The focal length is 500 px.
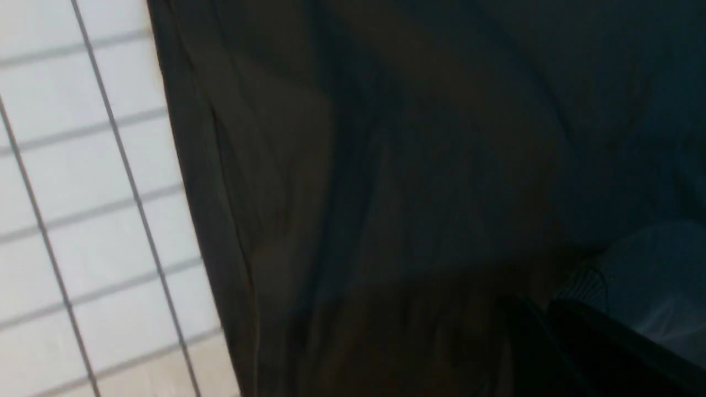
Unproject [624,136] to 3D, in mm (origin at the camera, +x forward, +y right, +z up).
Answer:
(320, 172, 44)

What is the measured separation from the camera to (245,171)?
10.79 inches

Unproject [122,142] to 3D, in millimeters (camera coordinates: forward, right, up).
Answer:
(260, -121, 32)

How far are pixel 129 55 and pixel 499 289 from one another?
248 mm

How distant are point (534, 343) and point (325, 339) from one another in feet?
0.686

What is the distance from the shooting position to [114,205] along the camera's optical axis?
0.851 ft

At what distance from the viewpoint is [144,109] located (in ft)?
0.860

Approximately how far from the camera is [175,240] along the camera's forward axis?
0.269 m

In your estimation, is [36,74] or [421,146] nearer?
[36,74]

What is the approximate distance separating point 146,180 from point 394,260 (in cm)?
14.5

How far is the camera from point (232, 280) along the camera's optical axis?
277 millimetres

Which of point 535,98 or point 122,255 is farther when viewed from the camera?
point 535,98

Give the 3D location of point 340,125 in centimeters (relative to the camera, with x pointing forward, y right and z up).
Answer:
(28.8, -0.9, 4.5)

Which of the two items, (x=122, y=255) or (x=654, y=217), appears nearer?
(x=122, y=255)

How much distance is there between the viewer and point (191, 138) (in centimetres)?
26.8

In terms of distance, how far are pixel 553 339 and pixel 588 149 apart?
247 mm

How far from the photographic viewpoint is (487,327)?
30.3 centimetres

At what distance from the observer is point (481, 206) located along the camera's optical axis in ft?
1.008

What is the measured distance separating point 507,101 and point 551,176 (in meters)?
0.055

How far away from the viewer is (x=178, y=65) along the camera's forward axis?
0.865 feet

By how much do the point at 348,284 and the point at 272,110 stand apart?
0.109 meters
